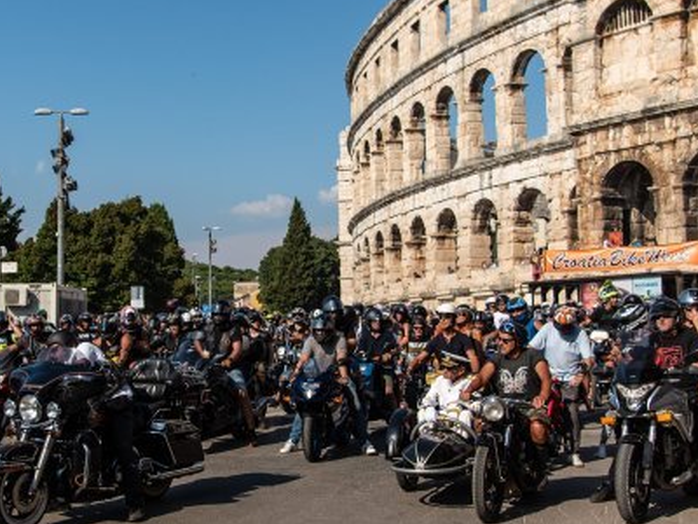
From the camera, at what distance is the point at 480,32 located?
36.4 m

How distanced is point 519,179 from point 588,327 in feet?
58.3

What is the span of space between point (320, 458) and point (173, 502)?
2.92 metres

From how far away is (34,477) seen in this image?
7355 mm

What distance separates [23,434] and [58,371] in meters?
0.54

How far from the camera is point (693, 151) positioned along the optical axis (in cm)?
2873

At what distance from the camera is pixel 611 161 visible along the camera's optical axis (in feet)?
101

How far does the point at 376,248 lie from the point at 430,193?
8.38 metres

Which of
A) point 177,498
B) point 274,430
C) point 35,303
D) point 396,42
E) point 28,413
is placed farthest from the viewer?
point 396,42

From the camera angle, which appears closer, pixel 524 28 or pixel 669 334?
pixel 669 334

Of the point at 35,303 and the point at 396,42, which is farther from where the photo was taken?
the point at 396,42

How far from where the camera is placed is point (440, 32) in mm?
40357

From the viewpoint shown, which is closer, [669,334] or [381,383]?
[669,334]

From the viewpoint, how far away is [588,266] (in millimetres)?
25188

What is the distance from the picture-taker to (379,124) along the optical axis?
48.0m

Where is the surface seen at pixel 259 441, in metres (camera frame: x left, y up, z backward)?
(1.22, -2.41, -13.35)

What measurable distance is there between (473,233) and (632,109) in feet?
29.6

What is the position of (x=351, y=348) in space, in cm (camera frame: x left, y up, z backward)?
(-3, -118, -1358)

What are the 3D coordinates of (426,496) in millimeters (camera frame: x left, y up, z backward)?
(-685, -2091, -8962)

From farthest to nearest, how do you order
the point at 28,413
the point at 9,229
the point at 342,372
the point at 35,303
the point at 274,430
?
1. the point at 9,229
2. the point at 35,303
3. the point at 274,430
4. the point at 342,372
5. the point at 28,413

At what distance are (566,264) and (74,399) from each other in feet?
65.0

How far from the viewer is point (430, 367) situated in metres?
12.9

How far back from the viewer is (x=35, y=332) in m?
13.8
